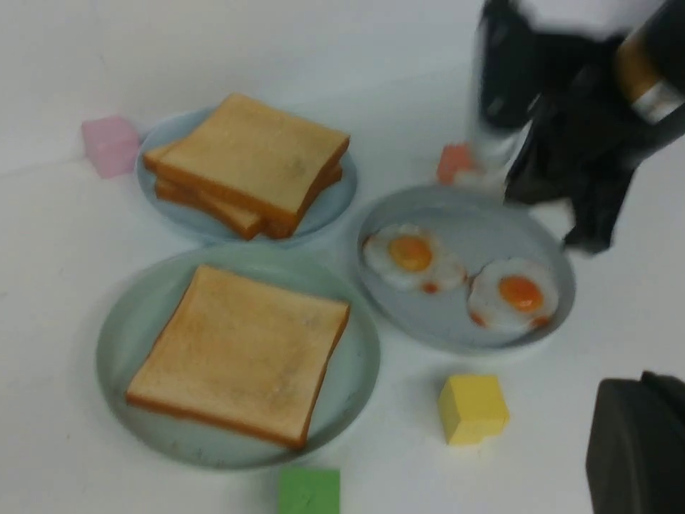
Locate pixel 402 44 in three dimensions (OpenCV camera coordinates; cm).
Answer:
(6.6, -23.0, 70.0)

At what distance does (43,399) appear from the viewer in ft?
1.375

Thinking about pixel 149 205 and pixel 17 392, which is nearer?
pixel 17 392

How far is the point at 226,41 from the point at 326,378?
0.316 meters

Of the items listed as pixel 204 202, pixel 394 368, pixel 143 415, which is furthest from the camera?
pixel 204 202

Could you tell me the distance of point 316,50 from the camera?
0.640 metres

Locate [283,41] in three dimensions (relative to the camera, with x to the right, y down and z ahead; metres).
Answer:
(-0.054, -0.201, 0.611)

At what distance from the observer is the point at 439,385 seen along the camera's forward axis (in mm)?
459

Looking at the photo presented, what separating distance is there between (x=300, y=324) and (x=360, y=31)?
1.127 ft

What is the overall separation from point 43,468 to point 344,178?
1.089 ft

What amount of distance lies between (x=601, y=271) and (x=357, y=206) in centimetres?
22.6

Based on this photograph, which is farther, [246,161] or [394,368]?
[246,161]

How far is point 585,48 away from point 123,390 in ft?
1.106

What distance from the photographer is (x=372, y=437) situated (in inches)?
16.72

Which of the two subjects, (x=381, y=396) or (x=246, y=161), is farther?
(x=246, y=161)

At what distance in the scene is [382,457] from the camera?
0.416 metres

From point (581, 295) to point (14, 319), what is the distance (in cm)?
43.4

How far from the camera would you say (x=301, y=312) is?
46.2cm

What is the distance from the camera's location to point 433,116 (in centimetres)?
70.6

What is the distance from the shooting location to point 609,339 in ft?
1.669

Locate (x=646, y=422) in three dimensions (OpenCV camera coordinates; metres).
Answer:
(0.046, 0.025, 0.095)

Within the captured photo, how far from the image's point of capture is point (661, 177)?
0.675m

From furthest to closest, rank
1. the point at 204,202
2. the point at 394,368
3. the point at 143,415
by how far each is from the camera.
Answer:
the point at 204,202
the point at 394,368
the point at 143,415
